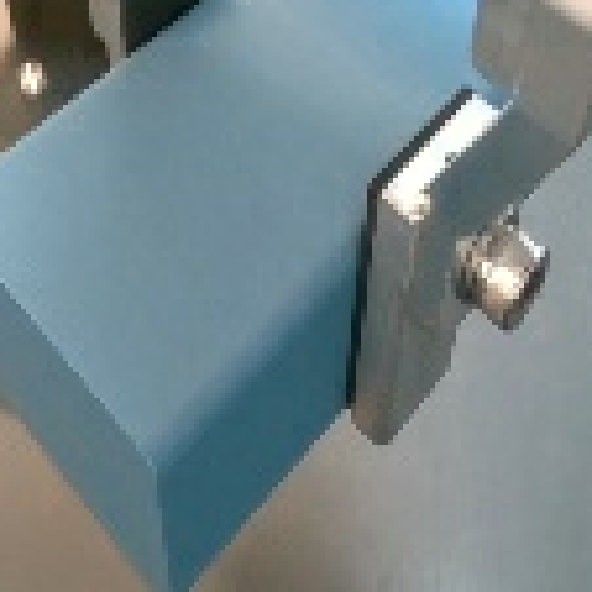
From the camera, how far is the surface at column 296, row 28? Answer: 13.4 cm
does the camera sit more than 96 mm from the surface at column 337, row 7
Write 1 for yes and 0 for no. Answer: 1
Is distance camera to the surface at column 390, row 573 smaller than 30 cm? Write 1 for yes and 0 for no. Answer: 1
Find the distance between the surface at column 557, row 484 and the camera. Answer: 24.2 cm
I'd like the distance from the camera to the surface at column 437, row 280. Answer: 11.6 cm
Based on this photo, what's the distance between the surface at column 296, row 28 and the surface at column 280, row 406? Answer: 4.8 cm
